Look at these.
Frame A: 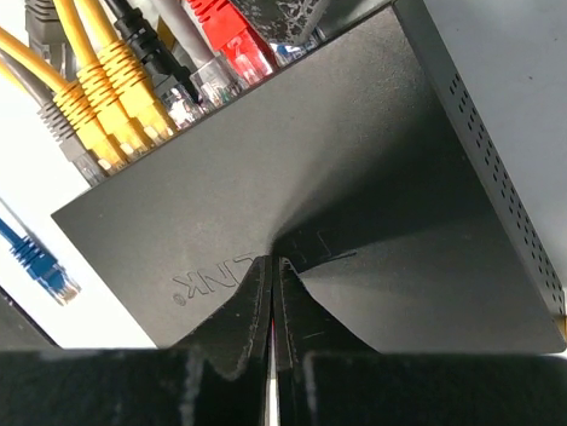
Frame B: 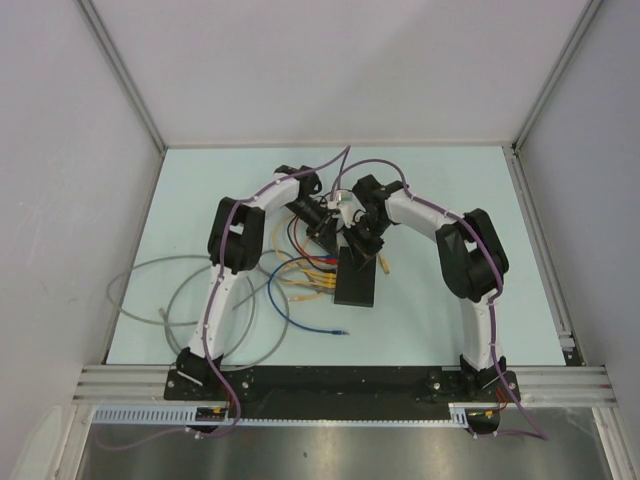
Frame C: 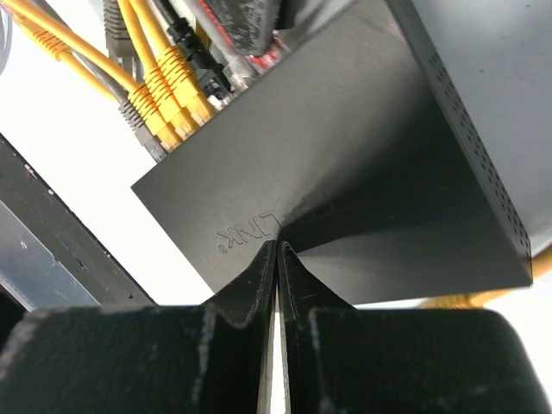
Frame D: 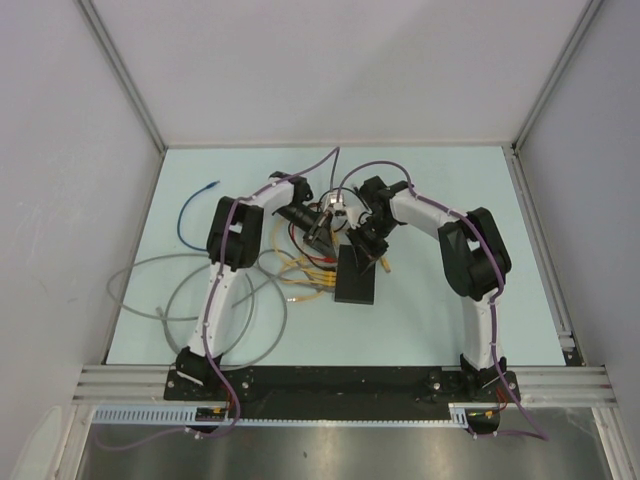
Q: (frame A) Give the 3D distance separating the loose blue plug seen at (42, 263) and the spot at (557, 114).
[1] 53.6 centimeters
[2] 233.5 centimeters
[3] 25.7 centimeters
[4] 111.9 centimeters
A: 3
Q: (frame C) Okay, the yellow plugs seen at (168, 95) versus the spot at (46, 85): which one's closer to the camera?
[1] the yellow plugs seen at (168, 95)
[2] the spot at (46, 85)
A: 1
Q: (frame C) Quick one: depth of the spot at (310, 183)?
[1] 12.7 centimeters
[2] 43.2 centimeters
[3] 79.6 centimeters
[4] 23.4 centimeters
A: 1
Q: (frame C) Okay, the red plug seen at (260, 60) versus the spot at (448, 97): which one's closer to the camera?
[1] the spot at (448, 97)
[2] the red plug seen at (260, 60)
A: 1
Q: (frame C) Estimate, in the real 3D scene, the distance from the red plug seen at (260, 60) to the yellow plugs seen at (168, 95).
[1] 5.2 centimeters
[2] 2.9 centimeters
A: 1
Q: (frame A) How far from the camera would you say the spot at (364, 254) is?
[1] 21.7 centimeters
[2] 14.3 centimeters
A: 2
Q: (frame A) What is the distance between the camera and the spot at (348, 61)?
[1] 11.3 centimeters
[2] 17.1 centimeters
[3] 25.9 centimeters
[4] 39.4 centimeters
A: 1
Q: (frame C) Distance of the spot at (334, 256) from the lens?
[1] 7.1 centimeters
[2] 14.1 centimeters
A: 2
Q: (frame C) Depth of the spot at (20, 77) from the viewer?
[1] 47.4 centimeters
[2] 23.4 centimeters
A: 2
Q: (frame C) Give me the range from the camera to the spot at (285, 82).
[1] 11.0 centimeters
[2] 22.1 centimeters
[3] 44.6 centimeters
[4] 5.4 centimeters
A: 1
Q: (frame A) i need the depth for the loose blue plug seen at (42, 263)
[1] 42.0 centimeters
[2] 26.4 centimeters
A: 2
